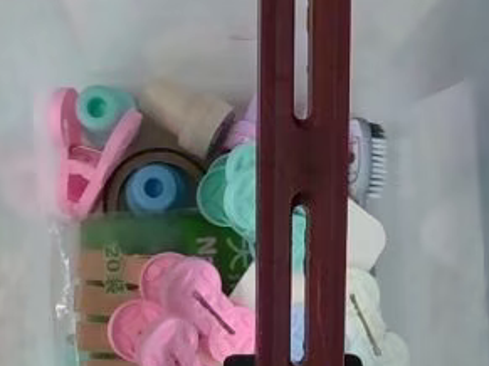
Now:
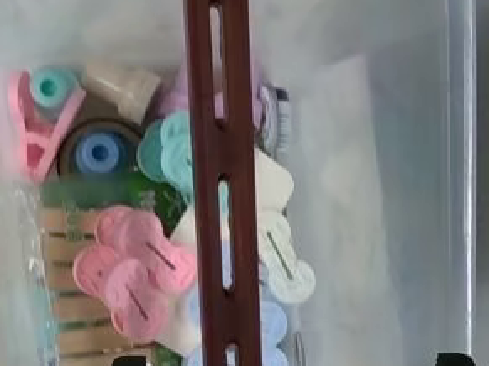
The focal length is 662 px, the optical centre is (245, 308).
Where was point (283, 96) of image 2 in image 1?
[378, 132]
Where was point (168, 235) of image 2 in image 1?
[228, 292]
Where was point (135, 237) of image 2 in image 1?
[186, 291]
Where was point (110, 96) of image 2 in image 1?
[170, 124]
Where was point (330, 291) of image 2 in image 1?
out of view
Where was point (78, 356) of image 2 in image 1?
out of view
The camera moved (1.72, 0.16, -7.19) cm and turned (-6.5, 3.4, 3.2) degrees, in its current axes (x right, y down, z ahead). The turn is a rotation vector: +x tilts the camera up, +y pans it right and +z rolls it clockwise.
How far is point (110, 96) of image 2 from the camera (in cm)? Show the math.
Match in image 1: (170, 124)
Lens distortion: small
Corrected for the turn = (170, 124) rotated by (6.5, -3.4, -3.2) degrees = (113, 44)
Shift in y = 44 - 96 = -52 px
Pixels from centre = 44 - 308 = -264 px
Depth = (focal length * move down - pixels from centre * move ahead) / shift = (662 * 0.16 - (-264) * (-7.19)) / (-52) = (105.92 - 1898.16) / (-52) = -1792.24 / (-52) = 34.5 cm
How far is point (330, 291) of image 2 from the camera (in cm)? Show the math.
Match in image 1: out of view, so can't triangulate
Depth by eye: about 40.5 cm
